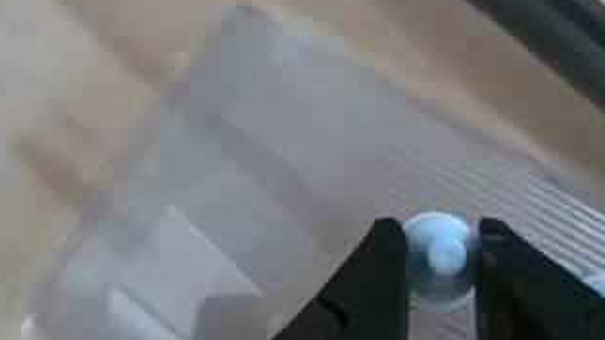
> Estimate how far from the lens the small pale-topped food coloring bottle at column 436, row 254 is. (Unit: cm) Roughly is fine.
The image puts the small pale-topped food coloring bottle at column 436, row 254 at a depth of 10 centimeters.
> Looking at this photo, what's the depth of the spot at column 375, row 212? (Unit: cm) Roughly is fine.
The estimated depth of the spot at column 375, row 212 from the camera is 20 centimeters.
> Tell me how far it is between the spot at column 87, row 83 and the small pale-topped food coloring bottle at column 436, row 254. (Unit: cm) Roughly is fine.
In the real scene, the spot at column 87, row 83 and the small pale-topped food coloring bottle at column 436, row 254 are separated by 15 centimeters, point to point.
